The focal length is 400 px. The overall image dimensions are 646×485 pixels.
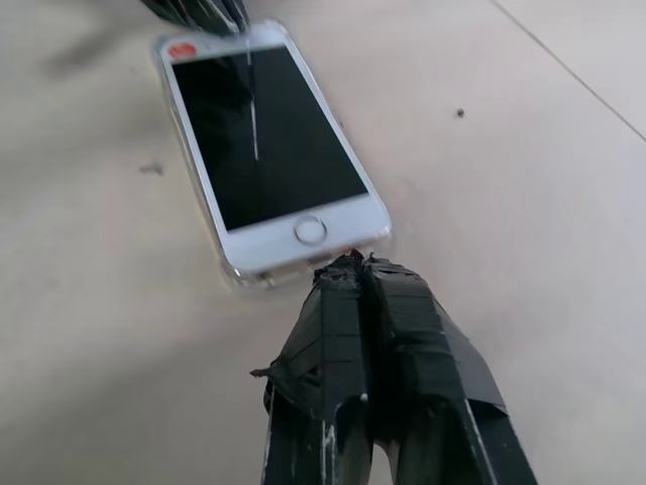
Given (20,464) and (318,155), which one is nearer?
(20,464)

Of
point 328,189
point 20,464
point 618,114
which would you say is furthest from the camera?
point 618,114

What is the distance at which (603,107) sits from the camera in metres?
0.186

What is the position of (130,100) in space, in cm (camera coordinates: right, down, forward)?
(-7.6, -5.6, 15.9)

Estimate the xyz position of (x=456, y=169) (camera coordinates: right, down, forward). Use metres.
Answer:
(0.055, -0.029, 0.159)

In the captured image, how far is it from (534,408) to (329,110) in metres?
0.127

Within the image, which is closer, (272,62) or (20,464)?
(20,464)

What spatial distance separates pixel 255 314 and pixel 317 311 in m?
0.063

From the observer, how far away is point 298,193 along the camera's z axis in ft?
0.464

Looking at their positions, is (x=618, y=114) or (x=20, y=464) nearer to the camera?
(x=20, y=464)

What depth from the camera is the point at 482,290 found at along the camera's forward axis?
5.36 inches

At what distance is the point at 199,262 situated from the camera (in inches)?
5.23

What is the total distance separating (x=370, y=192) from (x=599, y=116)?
12.3cm

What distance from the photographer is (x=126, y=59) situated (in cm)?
16.7

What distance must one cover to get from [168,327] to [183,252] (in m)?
0.026

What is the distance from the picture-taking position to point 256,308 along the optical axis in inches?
5.02

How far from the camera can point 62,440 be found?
0.348 feet

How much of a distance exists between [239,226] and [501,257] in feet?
0.304

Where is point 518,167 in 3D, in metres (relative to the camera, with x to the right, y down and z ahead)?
(0.082, -0.030, 0.163)

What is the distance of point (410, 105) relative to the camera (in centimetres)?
17.1

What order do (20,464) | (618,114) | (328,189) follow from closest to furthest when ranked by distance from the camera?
(20,464) < (328,189) < (618,114)

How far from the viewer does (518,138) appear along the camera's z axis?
0.170 meters
